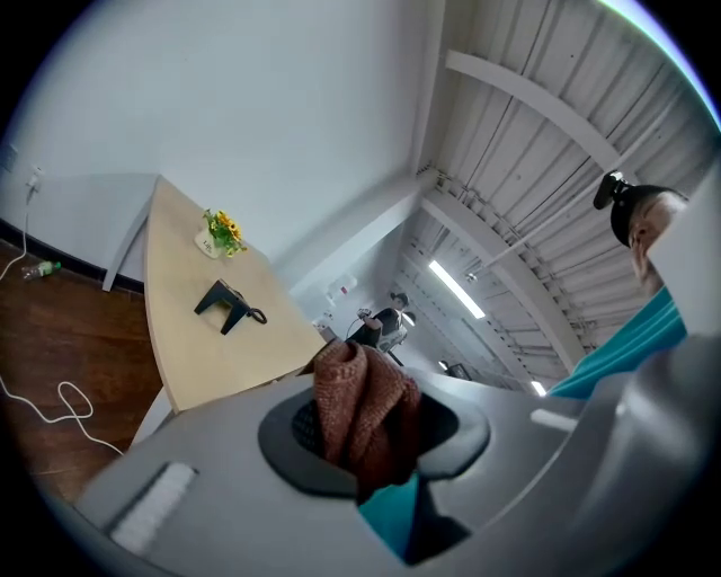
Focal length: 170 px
pixel [276, 193]/pixel [510, 210] closer to camera: pixel [276, 193]
nearer to lens (pixel [490, 169] / pixel [419, 165]): pixel [490, 169]
distance from pixel [240, 285] to pixel [510, 210] (m): 2.46
sensor-to-pixel [416, 260] distance (m): 4.24
pixel [454, 152] minus pixel [240, 285] depth (m): 0.85
spatial distance pixel [416, 260] to pixel [454, 152] (m): 2.90
